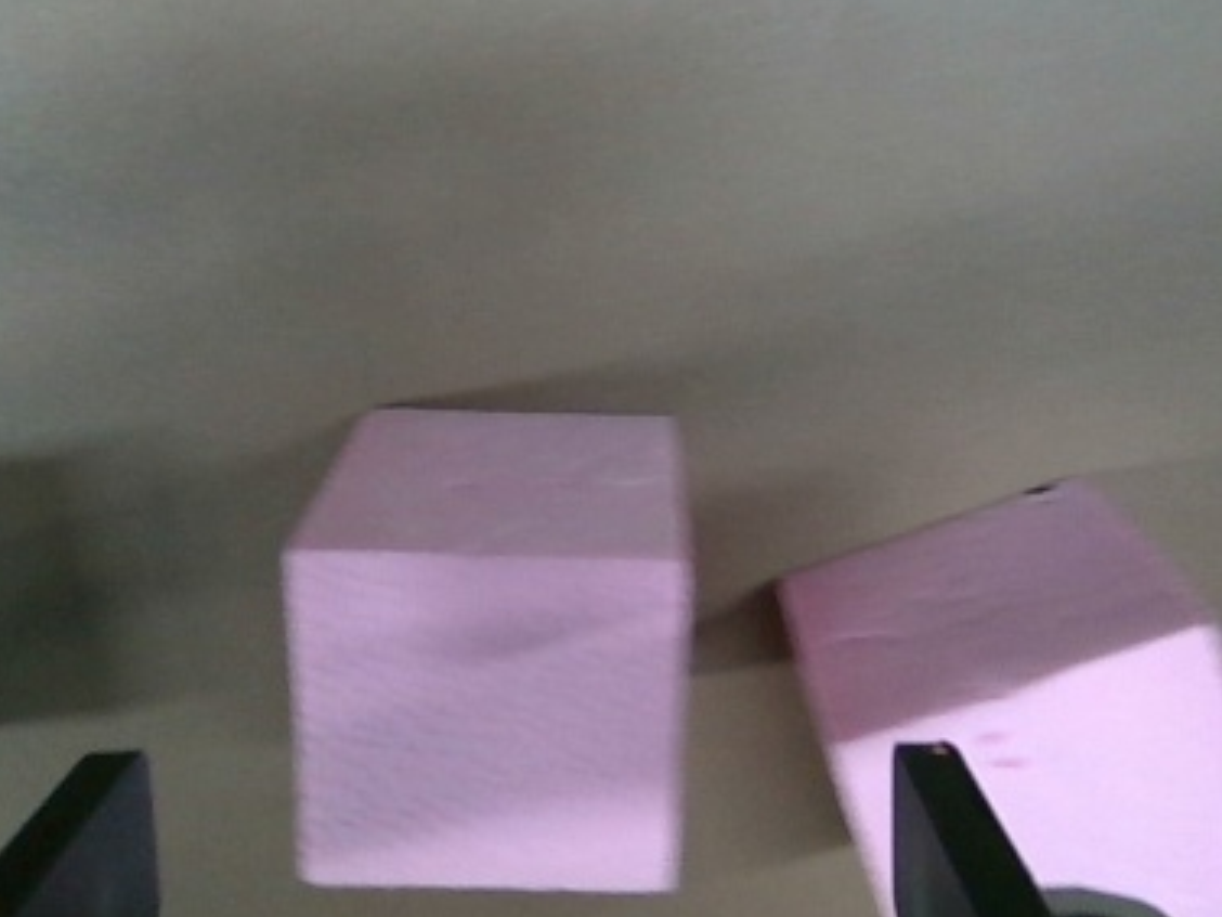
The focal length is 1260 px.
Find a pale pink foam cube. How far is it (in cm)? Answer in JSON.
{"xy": [495, 642], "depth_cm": 18.8}
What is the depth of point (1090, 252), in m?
0.235
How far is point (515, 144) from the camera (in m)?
0.230
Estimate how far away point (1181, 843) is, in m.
0.204
